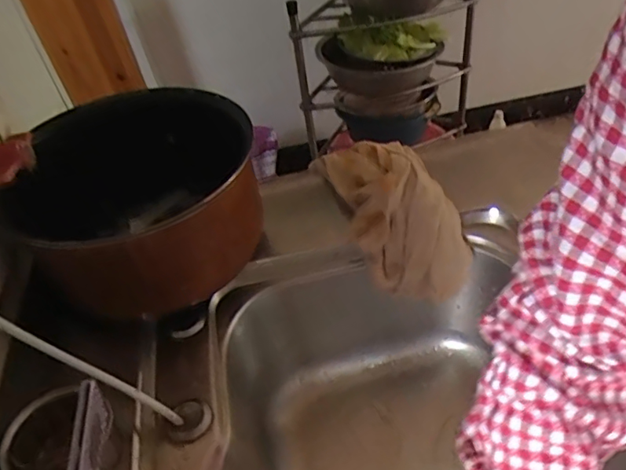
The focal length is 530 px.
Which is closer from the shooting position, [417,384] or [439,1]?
[417,384]

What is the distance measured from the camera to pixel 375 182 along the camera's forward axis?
564 mm

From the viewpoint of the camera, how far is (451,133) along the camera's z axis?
1.595m

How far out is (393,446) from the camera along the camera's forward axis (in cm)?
59.6

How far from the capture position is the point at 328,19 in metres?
1.354

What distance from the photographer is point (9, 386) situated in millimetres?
406

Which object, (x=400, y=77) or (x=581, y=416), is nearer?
(x=581, y=416)

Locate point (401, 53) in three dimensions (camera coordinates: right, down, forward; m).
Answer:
(0.227, -0.462, 1.342)

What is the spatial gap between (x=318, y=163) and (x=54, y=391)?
35.9 cm

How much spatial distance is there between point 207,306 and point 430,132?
1.146 meters

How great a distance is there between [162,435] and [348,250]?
0.250 m

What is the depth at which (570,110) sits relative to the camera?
6.360 feet

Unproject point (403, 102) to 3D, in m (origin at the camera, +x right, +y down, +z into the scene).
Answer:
(0.235, -0.344, 1.367)

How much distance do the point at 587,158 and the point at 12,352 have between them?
0.407 meters

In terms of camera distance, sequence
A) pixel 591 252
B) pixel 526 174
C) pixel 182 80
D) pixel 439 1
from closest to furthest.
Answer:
pixel 591 252 < pixel 439 1 < pixel 182 80 < pixel 526 174

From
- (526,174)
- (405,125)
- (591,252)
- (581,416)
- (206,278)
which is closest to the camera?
(591,252)

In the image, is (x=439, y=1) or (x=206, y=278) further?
(x=439, y=1)

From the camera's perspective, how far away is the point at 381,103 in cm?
133.4

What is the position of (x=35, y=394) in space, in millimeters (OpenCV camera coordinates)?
(-205, 118, 413)

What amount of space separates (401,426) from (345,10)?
1.123 m

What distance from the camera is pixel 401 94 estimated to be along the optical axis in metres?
1.345

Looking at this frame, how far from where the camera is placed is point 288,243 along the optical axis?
57.3cm

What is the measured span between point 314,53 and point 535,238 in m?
1.159
